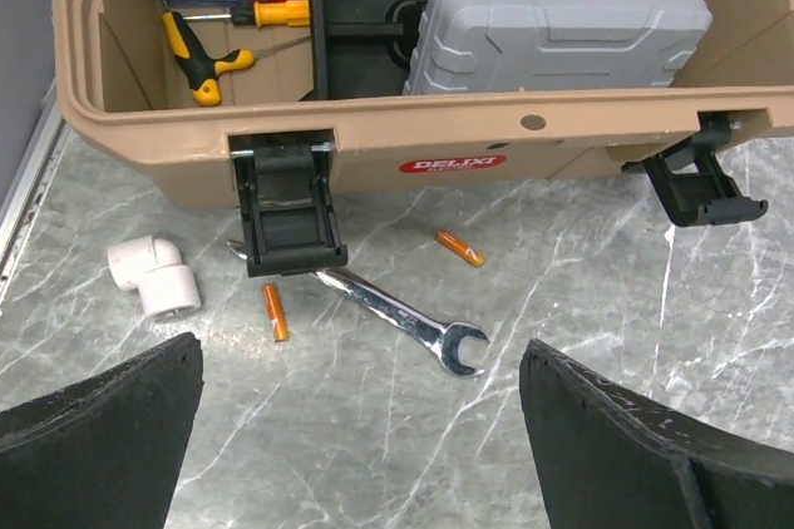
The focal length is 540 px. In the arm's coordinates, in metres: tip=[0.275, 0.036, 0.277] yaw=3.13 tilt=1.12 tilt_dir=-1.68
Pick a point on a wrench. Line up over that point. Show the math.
Wrench: at (404, 315)
Spot straight below the gripper: (298, 383)
Offset right in the picture: about 0.078 m
Offset up in the picture: about 0.054 m
Picture right, in the arm's axes = (cos(yaw), sin(yaw)) = (cos(3.13), sin(3.13)) = (-1.000, 0.012)
Picture up, in the arm's axes = (-sin(yaw), cos(yaw)) = (-0.012, -1.000)
Move = offset right * picture right + offset up * picture up = 0.078 * (-1.000, 0.012) + 0.054 * (-0.012, -1.000) = (-0.079, -0.053) m
New position = tip + move = (0.275, 0.036) + (-0.079, -0.053) = (0.196, -0.017) m
Distance to move = sqrt((-0.079)^2 + (-0.053)^2) = 0.095 m
Lined up already (within 0.02 m)? 0.095 >= 0.02, so no
